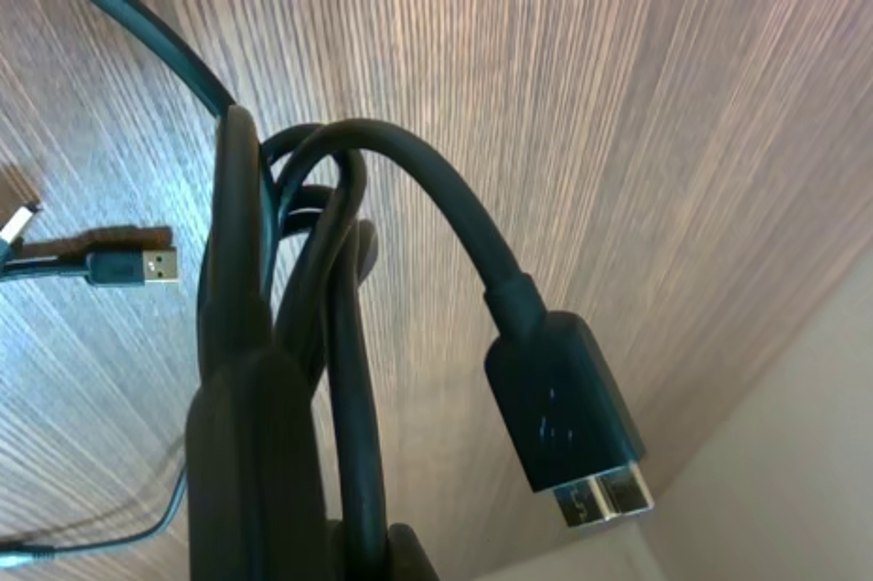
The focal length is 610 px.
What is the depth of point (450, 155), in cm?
23.2
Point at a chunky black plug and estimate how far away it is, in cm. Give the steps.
Pixel: (571, 429)
Opposite edges: (531, 328), (608, 518)
Size in the image = √((608 − 531)² + (518 − 328)²) = 205 px
Physical size ≈ 2.7 cm
Distance from the camera = focal length × physical size ÷ size in the image = 610 × 2.7 ÷ 205 = 8.0 cm
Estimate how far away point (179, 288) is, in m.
0.244
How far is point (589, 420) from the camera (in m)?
0.079
